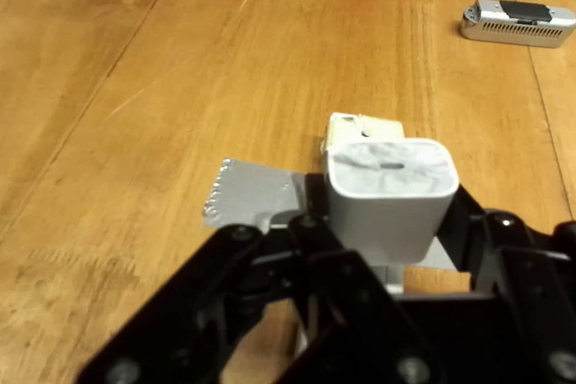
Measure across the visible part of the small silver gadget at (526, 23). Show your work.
True size ~ 8.8 cm
Edge pixels: (462, 17), (575, 29)
Size in pixels = sqrt((575 - 462)**2 + (29 - 17)**2) = 114 px
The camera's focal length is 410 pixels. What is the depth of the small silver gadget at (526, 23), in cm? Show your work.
Distance = focal length * true size / size in pixels = 410 * 8.8 / 114 = 31.6 cm
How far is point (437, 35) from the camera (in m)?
0.341
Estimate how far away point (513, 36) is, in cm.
33.3
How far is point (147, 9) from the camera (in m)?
0.329
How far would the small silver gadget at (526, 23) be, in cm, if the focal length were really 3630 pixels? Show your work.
Distance = focal length * true size / size in pixels = 3630 * 8.8 / 114 = 280.2 cm
